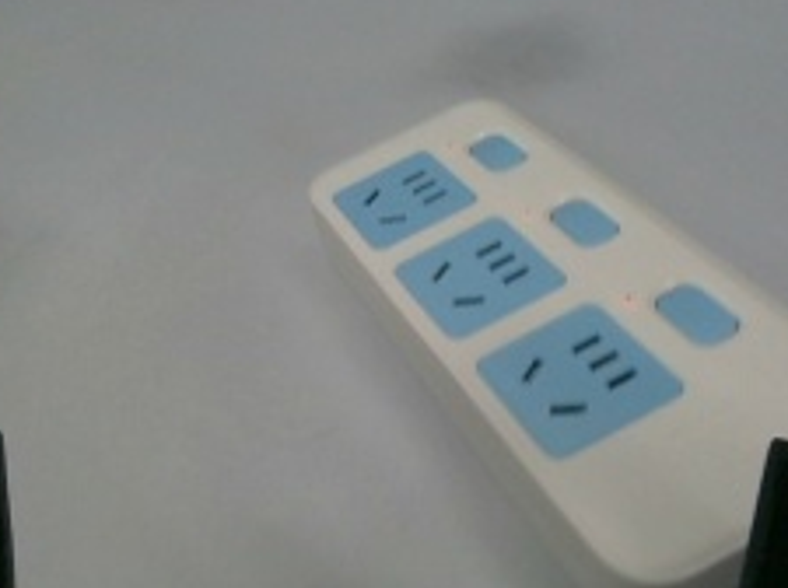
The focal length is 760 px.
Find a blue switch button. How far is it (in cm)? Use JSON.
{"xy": [691, 309], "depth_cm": 17.1}
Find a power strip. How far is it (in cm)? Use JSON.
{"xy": [625, 372], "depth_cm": 16.7}
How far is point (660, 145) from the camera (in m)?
0.252
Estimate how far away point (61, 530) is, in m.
0.225
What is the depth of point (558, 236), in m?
0.198
